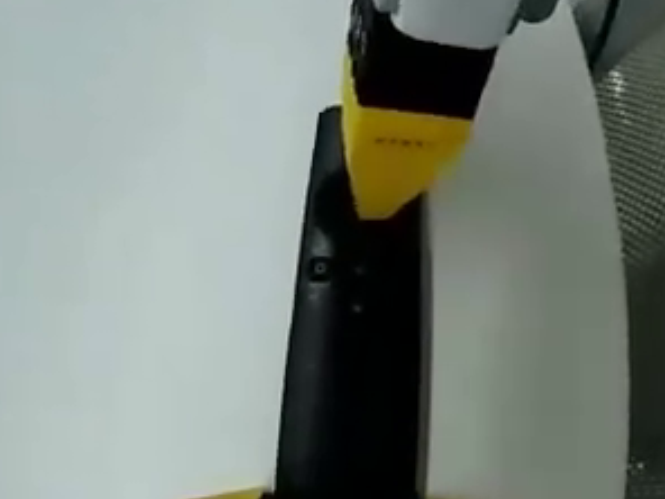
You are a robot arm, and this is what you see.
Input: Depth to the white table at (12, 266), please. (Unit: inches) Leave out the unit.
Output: 6.5
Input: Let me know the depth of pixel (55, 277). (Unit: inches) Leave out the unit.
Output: 6.4
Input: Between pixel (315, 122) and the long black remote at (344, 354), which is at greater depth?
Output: pixel (315, 122)
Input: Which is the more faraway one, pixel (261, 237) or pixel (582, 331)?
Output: pixel (261, 237)
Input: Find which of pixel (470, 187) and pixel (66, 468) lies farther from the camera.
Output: pixel (470, 187)
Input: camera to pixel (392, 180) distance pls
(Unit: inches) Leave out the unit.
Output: 4.7
